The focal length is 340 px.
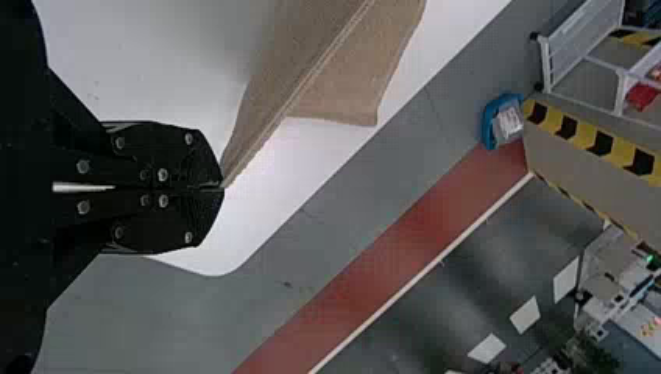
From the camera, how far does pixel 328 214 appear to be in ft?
5.880

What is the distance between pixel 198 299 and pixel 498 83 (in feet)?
6.419

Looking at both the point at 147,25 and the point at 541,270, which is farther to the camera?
the point at 541,270

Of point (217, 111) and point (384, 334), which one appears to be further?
point (384, 334)

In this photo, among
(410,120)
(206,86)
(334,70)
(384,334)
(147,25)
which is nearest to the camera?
(147,25)

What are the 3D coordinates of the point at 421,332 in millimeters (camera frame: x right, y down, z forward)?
(946, 1618, 3702)

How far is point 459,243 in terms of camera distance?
2.866 m

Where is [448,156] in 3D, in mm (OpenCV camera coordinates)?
(680, -175, 2041)

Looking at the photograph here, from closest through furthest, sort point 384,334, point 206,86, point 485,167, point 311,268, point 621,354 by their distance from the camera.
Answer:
point 206,86, point 311,268, point 485,167, point 384,334, point 621,354

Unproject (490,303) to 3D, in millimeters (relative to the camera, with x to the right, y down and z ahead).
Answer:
(2020, 1536, 4394)

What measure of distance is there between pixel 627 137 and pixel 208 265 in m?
2.053

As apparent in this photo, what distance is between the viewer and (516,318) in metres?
5.690

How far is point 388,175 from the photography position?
186.4 cm

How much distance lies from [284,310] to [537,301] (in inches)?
210.11

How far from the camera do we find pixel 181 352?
1.838m

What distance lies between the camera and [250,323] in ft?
6.578

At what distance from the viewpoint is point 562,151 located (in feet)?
6.665

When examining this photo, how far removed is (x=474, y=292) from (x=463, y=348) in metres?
1.800

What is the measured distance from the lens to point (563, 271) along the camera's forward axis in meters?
5.399

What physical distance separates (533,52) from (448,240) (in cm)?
147.6

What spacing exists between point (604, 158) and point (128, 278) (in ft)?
7.659

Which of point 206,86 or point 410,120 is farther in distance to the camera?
point 410,120

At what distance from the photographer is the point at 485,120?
1.914m
